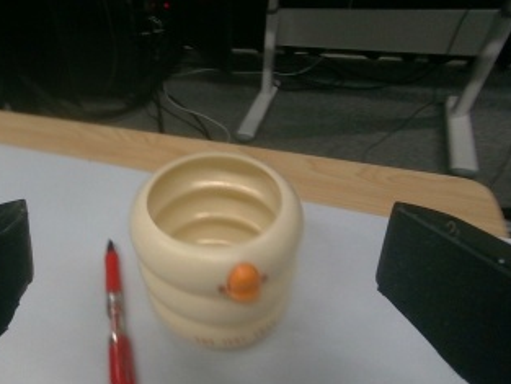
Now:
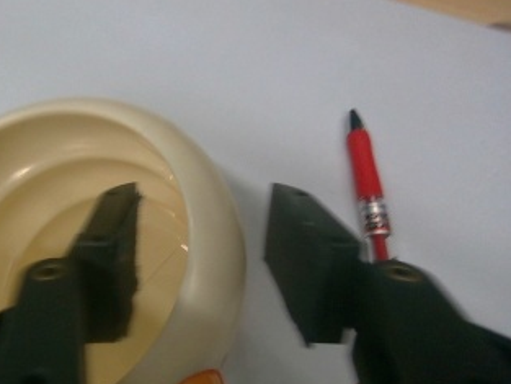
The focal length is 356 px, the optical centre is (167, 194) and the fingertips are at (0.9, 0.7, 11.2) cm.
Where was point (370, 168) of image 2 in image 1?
[114, 274]
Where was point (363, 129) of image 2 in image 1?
[114, 251]
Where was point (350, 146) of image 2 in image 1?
[106, 259]
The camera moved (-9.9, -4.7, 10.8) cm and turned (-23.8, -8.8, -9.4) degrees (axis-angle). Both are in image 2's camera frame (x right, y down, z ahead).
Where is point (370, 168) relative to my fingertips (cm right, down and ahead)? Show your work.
In image 1: (114, 274)
Lens distortion: small
Corrected for the turn = (114, 274) rotated by (23.8, 8.8, 9.4) degrees = (170, 119)
Disparity in x = 170 − 370 = -200 px
Pixels from centre = 170 − 167 = 3 px
Depth = (focal length × move right − pixels from centre × move ahead) ÷ disparity = (356 × (-9.9) − 3 × 10.8) ÷ (-200) = (-3524.4 − 32.4) ÷ (-200) = -3556.8 ÷ (-200) = 17.8 cm
Right of the camera = (x − centre x) × depth ÷ focal length = (370 − 167) × 17.8 ÷ 356 = 10.2 cm
Down from the camera = (y − centre y) × depth ÷ focal length = (168 − 194) × 17.8 ÷ 356 = -1.3 cm
From the fingertips = (right, down, depth) − fingertips = (10.2, -1.3, 17.8) − (0.9, 0.7, 11.2) = (9.3, -2.0, 6.6) cm
Between the fingers? no
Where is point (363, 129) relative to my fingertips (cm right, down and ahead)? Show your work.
In image 1: (114, 251)
Lens distortion: small
Corrected for the turn = (114, 251) rotated by (23.8, 8.8, 9.4) degrees = (173, 96)
Disparity in x = 173 − 363 = -190 px
Pixels from centre = 173 − 167 = 6 px
Depth = (focal length × move right − pixels from centre × move ahead) ÷ disparity = (356 × (-9.9) − 6 × 10.8) ÷ (-190) = (-3524.4 − 64.8) ÷ (-190) = -3589.2 ÷ (-190) = 18.9 cm
Right of the camera = (x − centre x) × depth ÷ focal length = (363 − 167) × 18.9 ÷ 356 = 10.4 cm
Down from the camera = (y − centre y) × depth ÷ focal length = (129 − 194) × 18.9 ÷ 356 = -3.5 cm
From the fingertips = (right, down, depth) − fingertips = (10.4, -3.5, 18.9) − (0.9, 0.7, 11.2) = (9.5, -4.2, 7.7) cm
Between the fingers? no
